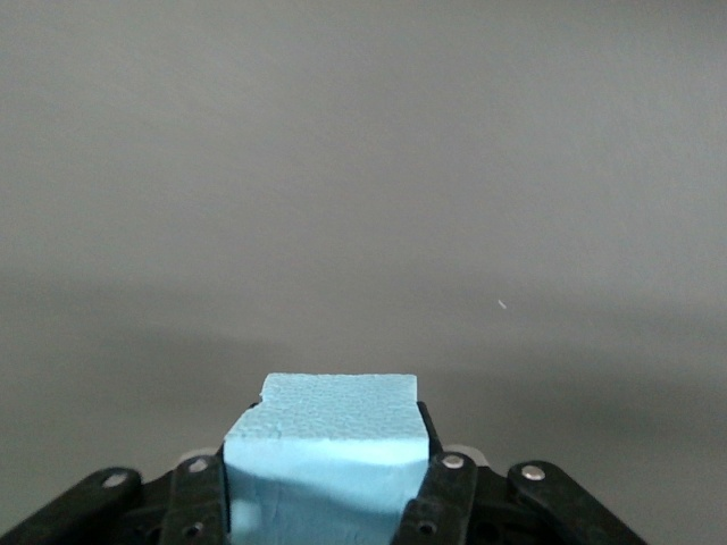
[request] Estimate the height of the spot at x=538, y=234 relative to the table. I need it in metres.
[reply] 0.000 m
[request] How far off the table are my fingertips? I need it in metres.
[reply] 0.206 m
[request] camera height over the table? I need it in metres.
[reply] 0.358 m
